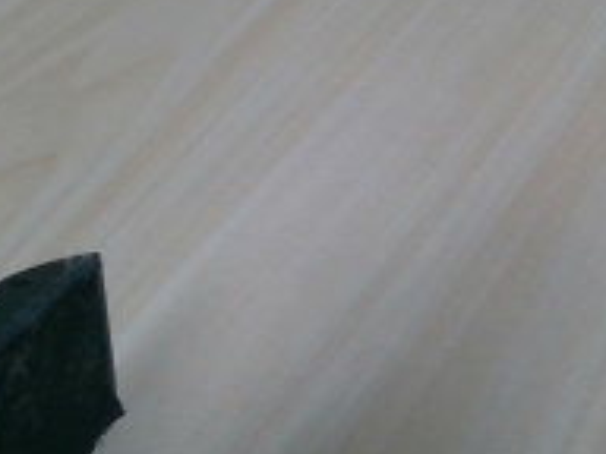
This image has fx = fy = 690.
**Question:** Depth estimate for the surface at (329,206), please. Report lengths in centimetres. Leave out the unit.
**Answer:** 14.8

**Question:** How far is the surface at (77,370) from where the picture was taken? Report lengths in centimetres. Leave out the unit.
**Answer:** 8.3

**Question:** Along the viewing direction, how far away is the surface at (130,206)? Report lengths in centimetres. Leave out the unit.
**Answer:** 15.6

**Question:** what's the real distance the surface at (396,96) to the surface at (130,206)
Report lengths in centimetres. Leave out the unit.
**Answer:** 6.7

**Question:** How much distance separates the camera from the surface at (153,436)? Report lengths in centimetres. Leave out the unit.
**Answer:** 12.4

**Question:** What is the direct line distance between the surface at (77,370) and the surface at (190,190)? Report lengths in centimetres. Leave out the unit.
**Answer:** 7.7

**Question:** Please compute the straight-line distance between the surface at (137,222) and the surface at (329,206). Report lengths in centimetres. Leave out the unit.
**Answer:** 4.2

